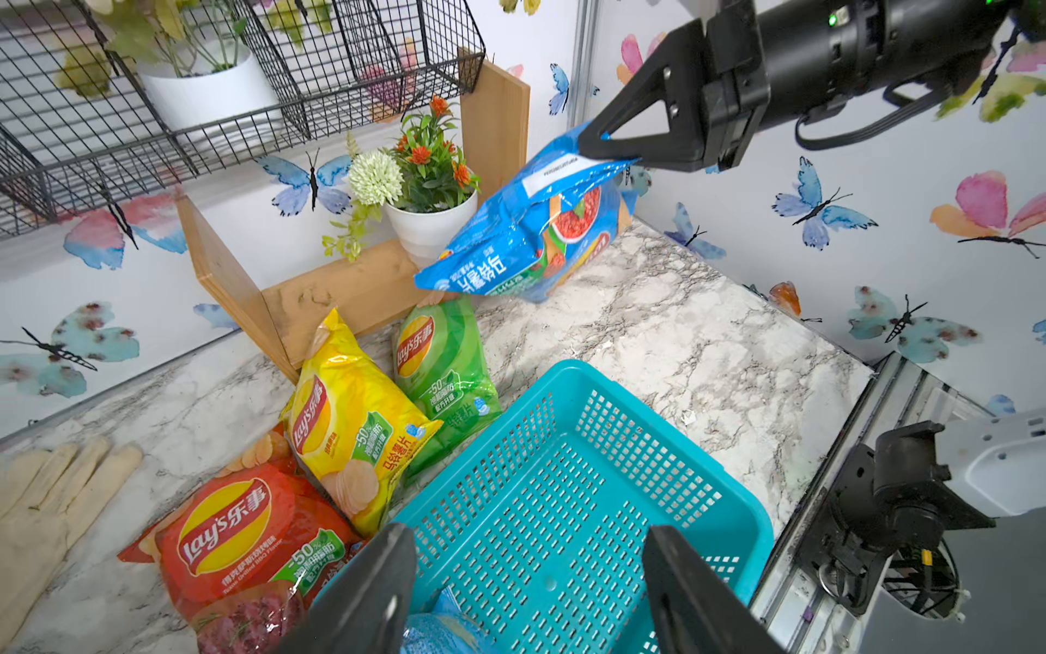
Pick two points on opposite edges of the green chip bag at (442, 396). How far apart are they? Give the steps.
Real size ≈ 17.0 cm
Opposite edges: (423, 307), (454, 447)
Size in pixels = sqrt((454 - 423)^2 + (447 - 307)^2) = 143 px
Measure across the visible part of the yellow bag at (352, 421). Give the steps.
Real size ≈ 13.1 cm
Opposite edges: (306, 466), (394, 383)
Size in pixels = sqrt((394 - 306)^2 + (466 - 383)^2) = 121 px
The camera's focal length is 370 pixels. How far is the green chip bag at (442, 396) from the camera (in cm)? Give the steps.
Depth = focal length * real size / size in pixels = 370 * 17.0 / 143 = 44.0 cm
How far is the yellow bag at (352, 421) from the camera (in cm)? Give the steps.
Depth = focal length * real size / size in pixels = 370 * 13.1 / 121 = 40.1 cm
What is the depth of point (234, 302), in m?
0.367
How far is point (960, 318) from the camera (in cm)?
53.0
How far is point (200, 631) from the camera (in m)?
0.309
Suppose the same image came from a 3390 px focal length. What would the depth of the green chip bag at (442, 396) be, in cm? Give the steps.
Depth = focal length * real size / size in pixels = 3390 * 17.0 / 143 = 403.0 cm
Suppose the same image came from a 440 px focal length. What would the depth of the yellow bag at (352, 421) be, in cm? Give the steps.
Depth = focal length * real size / size in pixels = 440 * 13.1 / 121 = 47.6 cm
